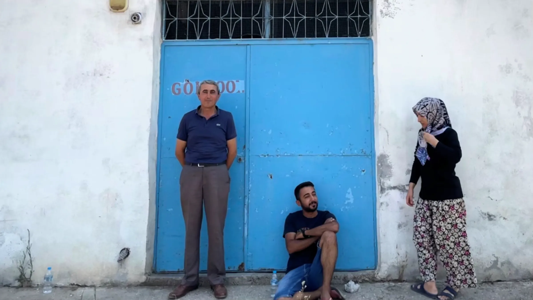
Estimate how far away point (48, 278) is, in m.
3.51
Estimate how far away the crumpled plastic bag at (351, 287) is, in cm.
330.7
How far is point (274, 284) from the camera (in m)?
3.41
